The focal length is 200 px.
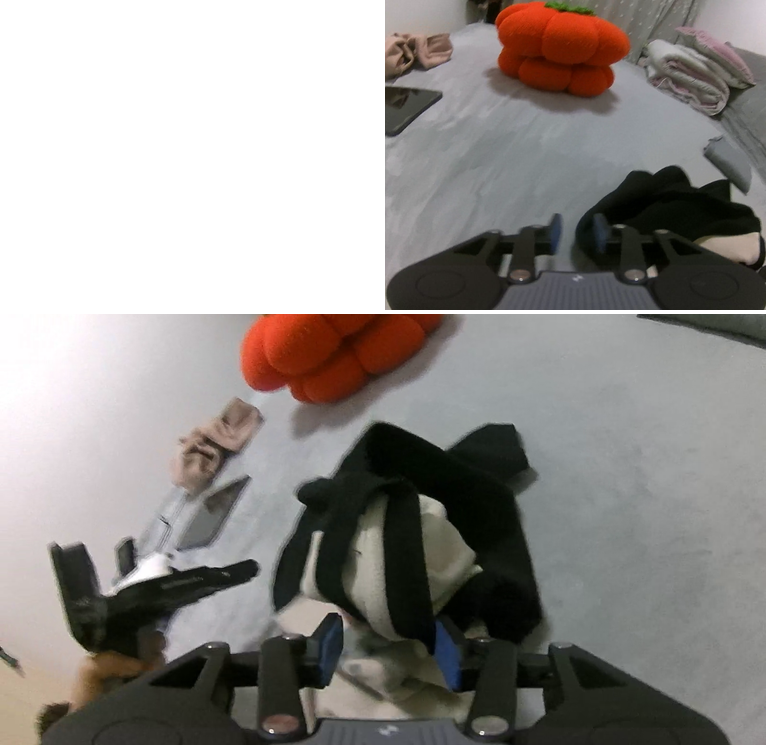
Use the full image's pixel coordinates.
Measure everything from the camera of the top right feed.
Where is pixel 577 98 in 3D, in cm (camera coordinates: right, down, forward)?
(0.4, -15.0, 51.1)

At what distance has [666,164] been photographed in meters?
0.401

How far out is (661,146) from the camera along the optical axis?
1.515ft

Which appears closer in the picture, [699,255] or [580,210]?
[699,255]

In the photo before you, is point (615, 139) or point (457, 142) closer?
point (457, 142)

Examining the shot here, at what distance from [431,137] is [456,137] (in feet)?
0.151

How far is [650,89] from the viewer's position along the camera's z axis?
2.924 ft

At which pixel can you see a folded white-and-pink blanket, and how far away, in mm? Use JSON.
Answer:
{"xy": [696, 72], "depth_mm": 871}

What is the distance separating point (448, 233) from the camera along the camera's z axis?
0.166 m

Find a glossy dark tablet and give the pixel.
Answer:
(397, 108)

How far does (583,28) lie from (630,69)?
90.2 cm

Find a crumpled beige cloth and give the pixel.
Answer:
[409,53]

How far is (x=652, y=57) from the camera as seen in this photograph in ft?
3.539

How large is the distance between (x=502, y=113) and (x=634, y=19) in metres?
2.302

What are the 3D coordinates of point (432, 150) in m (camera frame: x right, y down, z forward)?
(-0.216, -0.012, 0.240)

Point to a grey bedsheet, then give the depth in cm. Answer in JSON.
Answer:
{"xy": [487, 157], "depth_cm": 26.6}

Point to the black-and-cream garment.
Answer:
(670, 209)

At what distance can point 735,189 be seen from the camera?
437 millimetres

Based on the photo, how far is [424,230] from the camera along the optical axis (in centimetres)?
15.6

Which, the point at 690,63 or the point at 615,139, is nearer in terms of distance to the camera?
the point at 615,139

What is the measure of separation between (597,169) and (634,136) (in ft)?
0.599

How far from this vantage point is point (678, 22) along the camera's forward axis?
5.769 ft
